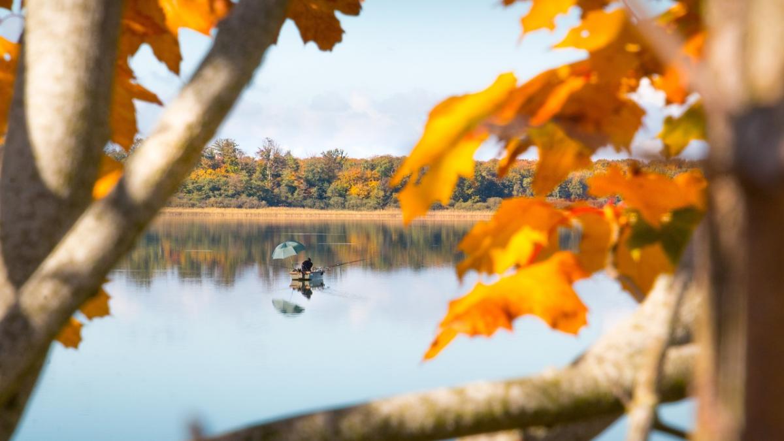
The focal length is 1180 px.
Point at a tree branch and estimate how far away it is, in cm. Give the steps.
Position in the image: (513, 397)
Opposite edges: (223, 440), (694, 350)
Size in the image = sqrt((694 - 223)**2 + (440 - 350)**2) = 480 px
Real size ~ 40.3 cm
Distance from the camera = focal length * real size / size in the image = 1180 * 40.3 / 480 = 99.1 cm
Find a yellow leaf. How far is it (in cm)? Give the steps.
Position in the image: (518, 302)
Opposite edges: (430, 344), (585, 276)
Size in the image = sqrt((585 - 430)**2 + (344 - 276)**2) = 169 px
Real size ~ 14.5 cm
Distance from the camera = focal length * real size / size in the image = 1180 * 14.5 / 169 = 101.2 cm
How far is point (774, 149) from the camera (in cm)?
97.2
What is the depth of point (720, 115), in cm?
97.3
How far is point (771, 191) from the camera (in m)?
0.972
